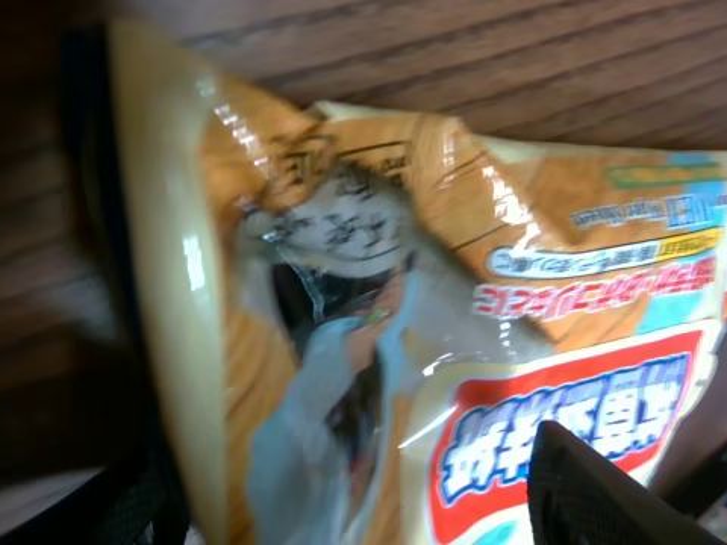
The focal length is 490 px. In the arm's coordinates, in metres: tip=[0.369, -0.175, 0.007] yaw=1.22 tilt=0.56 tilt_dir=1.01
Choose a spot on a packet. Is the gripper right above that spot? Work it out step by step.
Packet: pixel (423, 285)
Spot straight below the gripper: (348, 447)
Gap right in the picture ≈ 0.014 m
Gap up in the picture ≈ 0.034 m
Picture right, in the arm's axes = (cos(yaw), sin(yaw)) = (cos(1.22), sin(1.22)) = (0.344, 0.939)
Picture up, in the arm's axes = (-sin(yaw), cos(yaw)) = (-0.939, 0.344)
Move = gap right × picture right + gap up × picture up = 0.014 × (0.344, 0.939) + 0.034 × (-0.939, 0.344) = (-0.027, 0.025) m
New position = tip + move = (0.369, -0.175) + (-0.027, 0.025) = (0.342, -0.150) m
Distance to move = √((-0.027)² + 0.025²) = 0.037 m
Lined up (within 0.02 m)? 0.037 ≥ 0.02, so no
